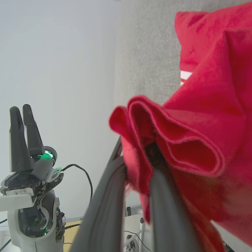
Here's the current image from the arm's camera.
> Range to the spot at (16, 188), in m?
The spot at (16, 188) sits about 0.220 meters away.
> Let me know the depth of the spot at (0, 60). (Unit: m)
It's about 0.595 meters away.
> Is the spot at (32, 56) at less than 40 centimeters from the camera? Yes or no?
no
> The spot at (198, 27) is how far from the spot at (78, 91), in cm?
Roughly 57.3 centimeters in a straight line.
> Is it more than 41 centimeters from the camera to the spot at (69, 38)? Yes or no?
yes
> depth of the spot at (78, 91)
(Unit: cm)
The depth is 67.1 centimeters.
